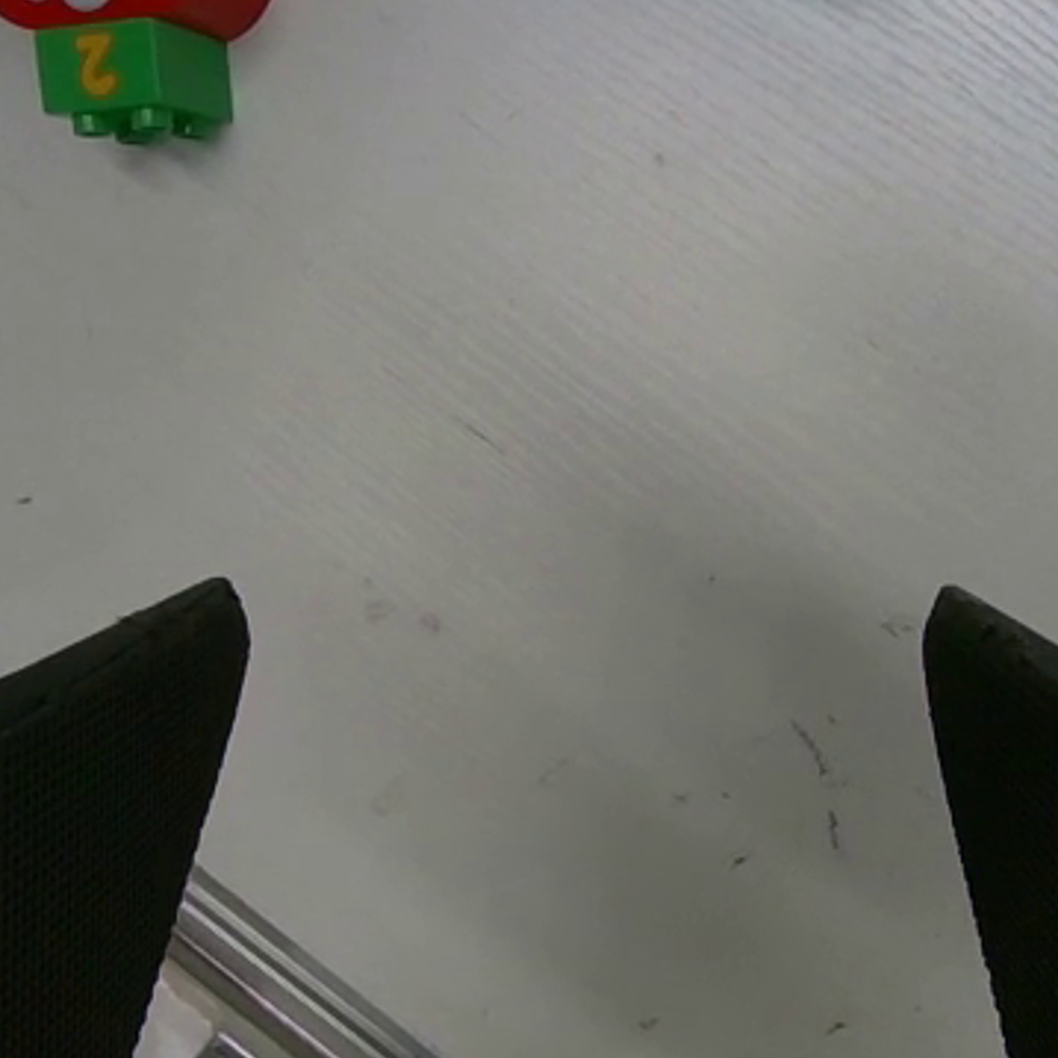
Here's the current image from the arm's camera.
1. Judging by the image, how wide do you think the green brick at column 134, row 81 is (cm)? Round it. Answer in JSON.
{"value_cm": 3}
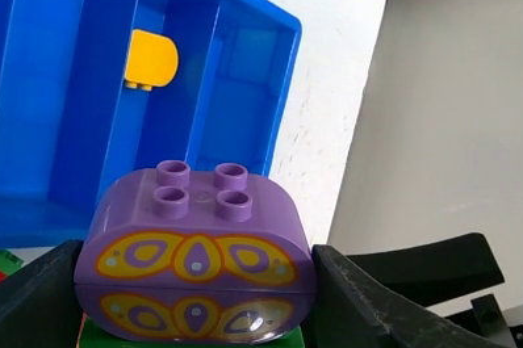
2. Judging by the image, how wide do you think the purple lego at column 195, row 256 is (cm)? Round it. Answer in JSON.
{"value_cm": 6}
